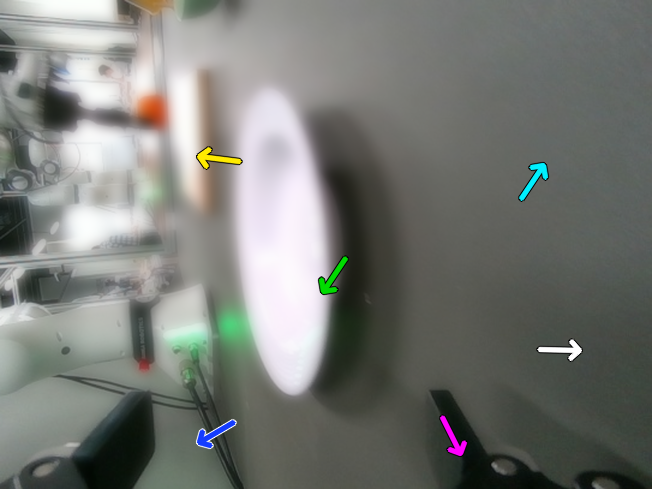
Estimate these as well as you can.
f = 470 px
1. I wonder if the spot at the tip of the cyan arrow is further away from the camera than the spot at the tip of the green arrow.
Nope.
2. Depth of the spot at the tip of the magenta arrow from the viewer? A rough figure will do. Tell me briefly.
About 0.12 m from the camera.
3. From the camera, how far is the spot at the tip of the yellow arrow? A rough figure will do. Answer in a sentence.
It's roughly 0.76 m from the lens.
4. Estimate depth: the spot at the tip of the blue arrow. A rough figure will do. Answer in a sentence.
I'd say 0.85 m.
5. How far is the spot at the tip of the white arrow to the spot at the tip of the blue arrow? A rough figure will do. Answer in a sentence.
It's about 0.84 m.
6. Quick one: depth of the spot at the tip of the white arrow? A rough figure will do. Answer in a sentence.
I'd estimate 0.15 m.
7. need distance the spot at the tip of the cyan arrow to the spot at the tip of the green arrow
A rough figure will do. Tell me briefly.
Straight line: 0.13 m.
